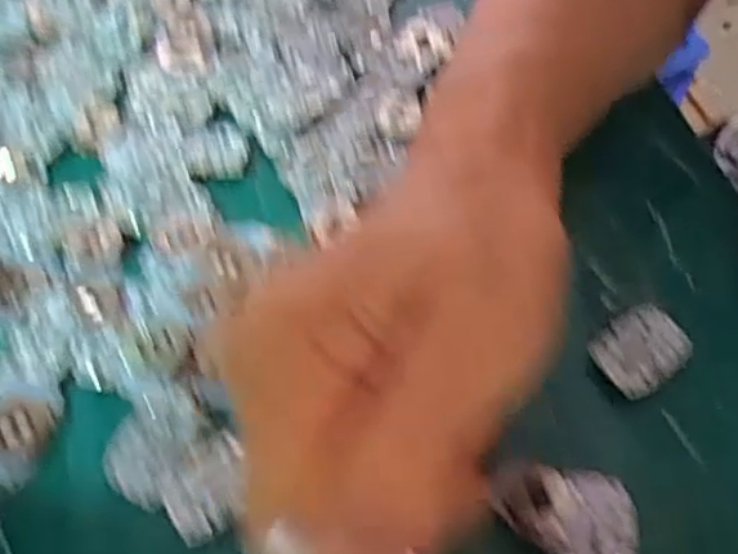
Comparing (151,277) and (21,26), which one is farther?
(21,26)

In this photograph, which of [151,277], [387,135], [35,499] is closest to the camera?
[35,499]

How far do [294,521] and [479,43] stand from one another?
0.147 meters

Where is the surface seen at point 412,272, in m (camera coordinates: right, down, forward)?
(0.009, -0.001, 0.166)

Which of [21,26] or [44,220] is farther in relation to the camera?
[21,26]

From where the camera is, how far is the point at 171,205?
10.87 inches

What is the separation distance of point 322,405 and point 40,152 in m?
0.187

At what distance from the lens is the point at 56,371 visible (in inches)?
9.67

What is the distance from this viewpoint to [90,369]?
246 mm

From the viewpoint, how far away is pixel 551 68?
0.222 metres

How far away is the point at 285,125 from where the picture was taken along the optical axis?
29.3 centimetres

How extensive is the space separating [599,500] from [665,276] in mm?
145

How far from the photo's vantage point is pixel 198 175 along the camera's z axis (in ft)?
0.941

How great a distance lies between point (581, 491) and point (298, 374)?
0.106 meters

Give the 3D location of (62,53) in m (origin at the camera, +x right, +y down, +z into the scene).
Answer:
(-0.118, -0.086, 0.314)

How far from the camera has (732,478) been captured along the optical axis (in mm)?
338

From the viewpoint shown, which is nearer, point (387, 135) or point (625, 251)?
point (387, 135)

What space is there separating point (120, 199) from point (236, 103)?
5.8cm

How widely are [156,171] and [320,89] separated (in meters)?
0.067

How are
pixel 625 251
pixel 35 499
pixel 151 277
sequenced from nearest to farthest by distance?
pixel 35 499
pixel 151 277
pixel 625 251

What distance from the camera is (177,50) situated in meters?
0.317

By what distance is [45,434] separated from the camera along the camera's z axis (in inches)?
9.39

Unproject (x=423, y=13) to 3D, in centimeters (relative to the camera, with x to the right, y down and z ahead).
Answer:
(2.2, -10.5, 32.4)
